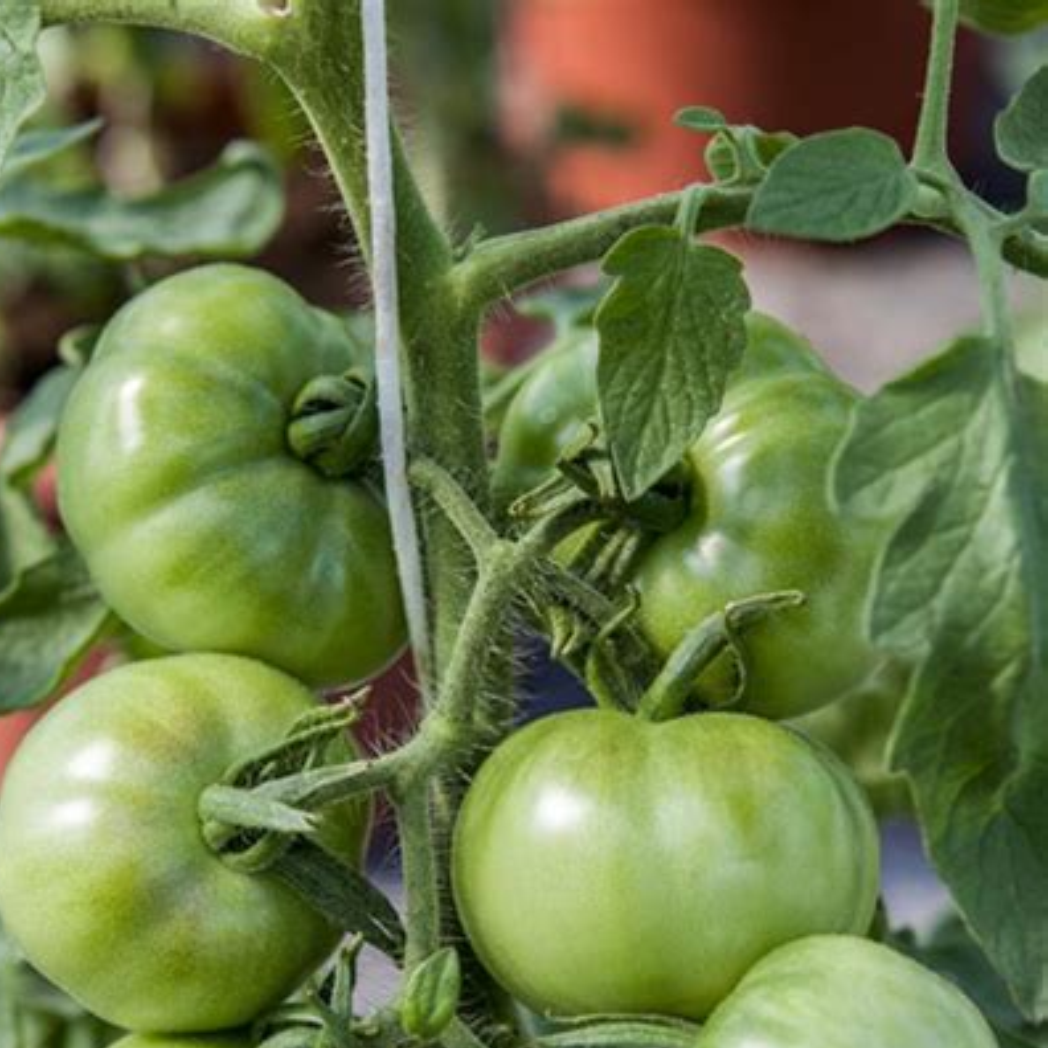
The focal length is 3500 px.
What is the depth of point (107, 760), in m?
0.611
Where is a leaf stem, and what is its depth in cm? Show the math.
Pixel: (580, 242)
Opposite edges: (453, 281), (750, 189)
Size in pixels = √((750 - 453)² + (281 - 189)²) = 311 px
Physical size ≈ 5.6 cm
Depth = focal length × physical size / size in pixels = 3500 × 5.6 / 311 = 63.0 cm
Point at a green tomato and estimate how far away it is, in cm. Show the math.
Pixel: (223, 482)
Opposite edges: (149, 292), (313, 684)
Size in pixels = √((313 - 149)² + (684 - 292)²) = 425 px
Physical size ≈ 7.9 cm
Depth = focal length × physical size / size in pixels = 3500 × 7.9 / 425 = 65.1 cm
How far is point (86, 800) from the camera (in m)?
0.609
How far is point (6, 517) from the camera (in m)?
0.809
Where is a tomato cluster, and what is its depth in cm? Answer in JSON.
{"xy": [543, 924], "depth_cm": 58.3}
